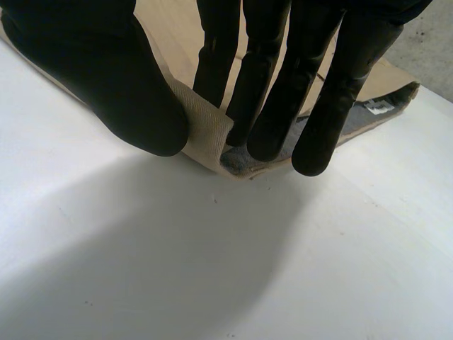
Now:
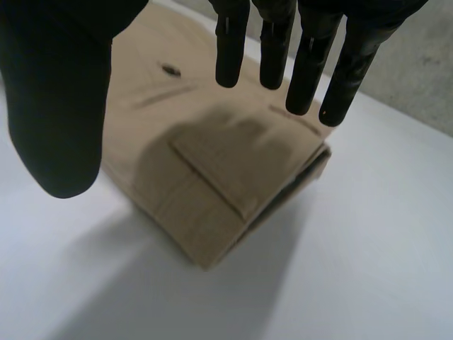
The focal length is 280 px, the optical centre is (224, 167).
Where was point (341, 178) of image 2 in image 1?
[444, 182]
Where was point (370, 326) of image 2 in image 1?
out of view
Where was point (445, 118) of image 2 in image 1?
out of view
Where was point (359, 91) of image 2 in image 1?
[447, 101]
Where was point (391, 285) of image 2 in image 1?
out of view
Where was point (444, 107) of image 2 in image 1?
out of view
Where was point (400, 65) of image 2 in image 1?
out of view
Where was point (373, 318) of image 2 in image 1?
out of view
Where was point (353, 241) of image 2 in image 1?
out of view
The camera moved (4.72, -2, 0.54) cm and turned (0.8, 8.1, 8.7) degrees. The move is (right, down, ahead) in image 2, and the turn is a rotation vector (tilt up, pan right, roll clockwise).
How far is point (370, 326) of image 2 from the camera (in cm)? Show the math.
Same point in image 1: out of view, so can't triangulate
Depth by eye ≈ 14.9 cm
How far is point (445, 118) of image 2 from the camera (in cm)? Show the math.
Same point in image 1: out of view, so can't triangulate
Depth by eye ≈ 56.6 cm
